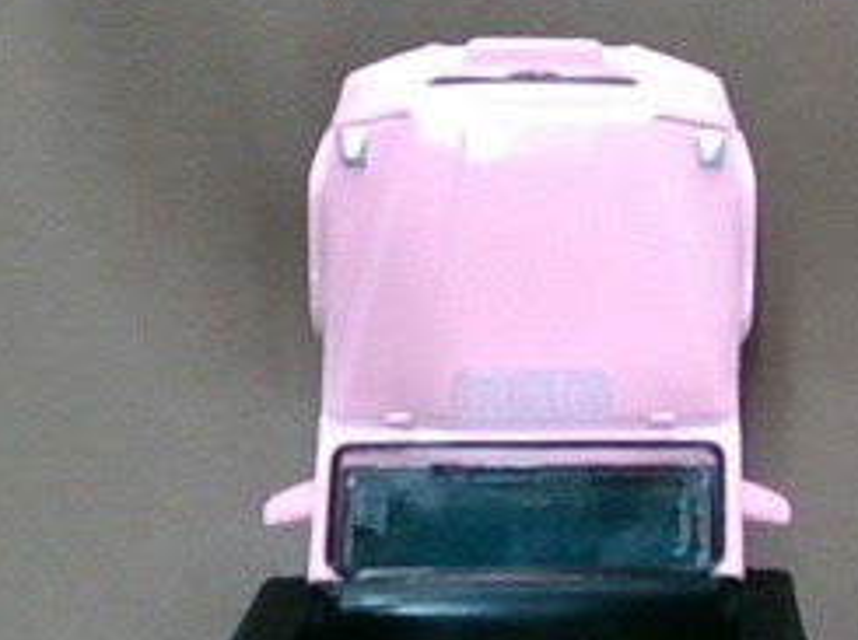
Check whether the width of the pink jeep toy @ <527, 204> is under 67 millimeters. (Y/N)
Y

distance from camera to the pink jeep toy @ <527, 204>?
14.5 centimeters

